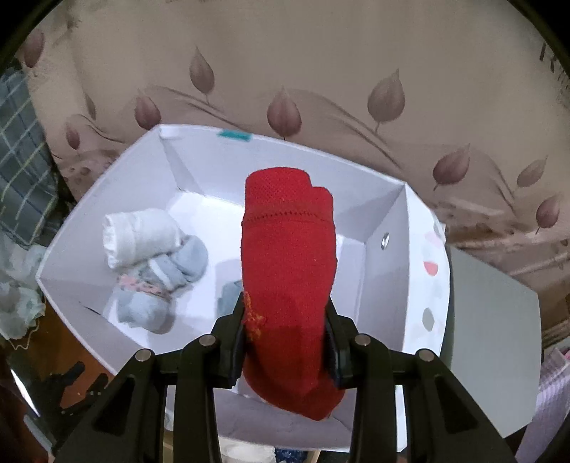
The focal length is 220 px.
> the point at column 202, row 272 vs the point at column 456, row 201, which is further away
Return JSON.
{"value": "point at column 456, row 201"}
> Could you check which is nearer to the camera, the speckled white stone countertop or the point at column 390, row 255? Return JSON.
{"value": null}
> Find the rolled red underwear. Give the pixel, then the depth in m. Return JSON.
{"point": [289, 249], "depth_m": 0.091}
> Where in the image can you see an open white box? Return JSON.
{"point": [387, 228]}
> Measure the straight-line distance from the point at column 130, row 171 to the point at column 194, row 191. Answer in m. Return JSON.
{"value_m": 0.111}
